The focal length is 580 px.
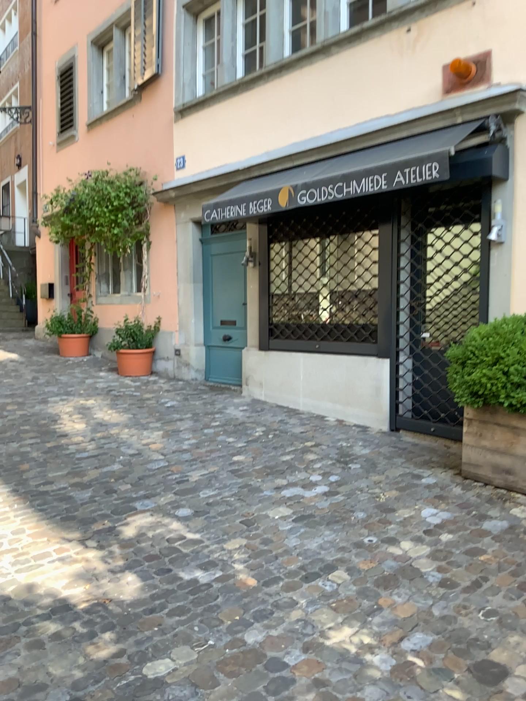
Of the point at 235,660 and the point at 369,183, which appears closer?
the point at 235,660

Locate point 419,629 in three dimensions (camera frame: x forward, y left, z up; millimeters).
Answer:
(2234, -595, -1081)

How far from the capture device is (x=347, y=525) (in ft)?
10.4

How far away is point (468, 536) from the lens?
10.0 feet

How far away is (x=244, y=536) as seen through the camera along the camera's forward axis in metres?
3.01

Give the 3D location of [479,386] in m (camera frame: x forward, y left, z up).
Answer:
(3.76, -1.39, -0.24)

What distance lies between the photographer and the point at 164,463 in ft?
13.7

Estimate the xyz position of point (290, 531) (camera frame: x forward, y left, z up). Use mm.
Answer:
(3084, -139, -970)

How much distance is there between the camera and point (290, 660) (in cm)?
204

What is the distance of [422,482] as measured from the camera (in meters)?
3.88

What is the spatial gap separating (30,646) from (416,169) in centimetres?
362

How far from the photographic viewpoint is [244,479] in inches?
153

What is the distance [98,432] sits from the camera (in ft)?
16.1

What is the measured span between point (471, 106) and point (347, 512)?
311 cm

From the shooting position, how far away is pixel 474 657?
6.83ft

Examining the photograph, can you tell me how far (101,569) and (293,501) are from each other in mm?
1260

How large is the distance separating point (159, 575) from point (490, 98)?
12.9 ft

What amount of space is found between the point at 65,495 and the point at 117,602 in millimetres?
1324

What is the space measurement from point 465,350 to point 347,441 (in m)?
1.44
